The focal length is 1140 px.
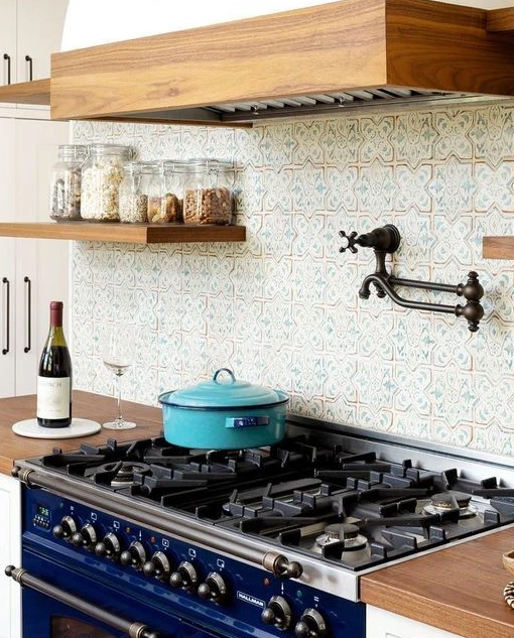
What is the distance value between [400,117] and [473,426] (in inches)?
26.2

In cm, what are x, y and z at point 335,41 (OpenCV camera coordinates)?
(13, -45, 186)

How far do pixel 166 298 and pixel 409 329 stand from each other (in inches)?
35.9

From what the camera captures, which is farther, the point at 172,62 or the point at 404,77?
the point at 172,62

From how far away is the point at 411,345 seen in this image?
242 cm

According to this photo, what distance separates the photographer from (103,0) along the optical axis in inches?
96.9

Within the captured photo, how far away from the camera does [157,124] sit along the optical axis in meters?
3.07

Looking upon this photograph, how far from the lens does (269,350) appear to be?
279cm

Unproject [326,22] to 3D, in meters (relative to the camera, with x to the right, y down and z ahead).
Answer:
(0.11, -0.49, 1.87)

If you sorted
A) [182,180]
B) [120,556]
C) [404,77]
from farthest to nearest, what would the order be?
1. [182,180]
2. [120,556]
3. [404,77]

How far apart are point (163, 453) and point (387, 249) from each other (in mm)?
674

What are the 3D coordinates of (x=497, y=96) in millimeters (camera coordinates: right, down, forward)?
(407, -377, 1926)

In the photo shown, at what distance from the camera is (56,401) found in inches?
110

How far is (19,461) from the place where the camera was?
247cm

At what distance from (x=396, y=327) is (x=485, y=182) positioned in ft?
1.25

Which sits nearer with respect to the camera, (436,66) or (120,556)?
(436,66)

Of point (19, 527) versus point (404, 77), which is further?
point (19, 527)

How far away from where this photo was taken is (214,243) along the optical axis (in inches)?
115

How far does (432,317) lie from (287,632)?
2.67ft

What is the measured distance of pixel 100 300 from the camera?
3.39 m

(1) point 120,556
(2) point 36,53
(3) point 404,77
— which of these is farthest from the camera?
(2) point 36,53

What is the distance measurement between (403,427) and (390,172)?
1.80 feet

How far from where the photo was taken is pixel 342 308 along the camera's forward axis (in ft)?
8.47
